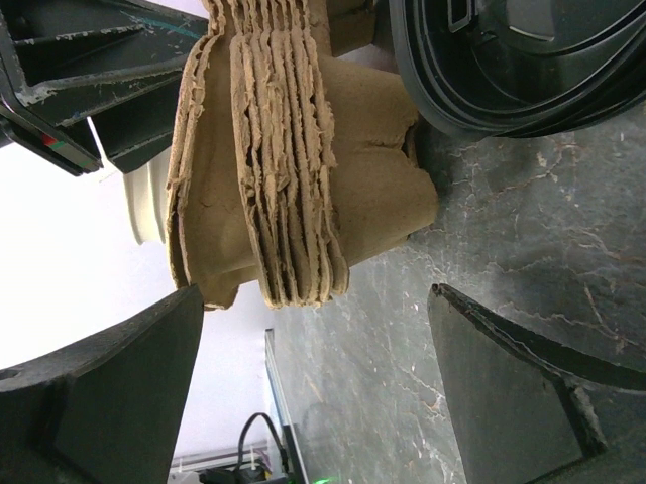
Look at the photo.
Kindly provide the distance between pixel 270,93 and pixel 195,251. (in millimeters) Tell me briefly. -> Best guess: 56 millimetres.
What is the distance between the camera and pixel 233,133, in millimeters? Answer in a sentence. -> That's 143 millimetres.
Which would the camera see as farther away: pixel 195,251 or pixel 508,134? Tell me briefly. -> Pixel 195,251, I'd say.
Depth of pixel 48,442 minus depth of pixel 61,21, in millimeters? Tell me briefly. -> Something like -112 millimetres.
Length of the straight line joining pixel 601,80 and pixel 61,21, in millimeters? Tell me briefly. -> Approximately 195 millimetres.
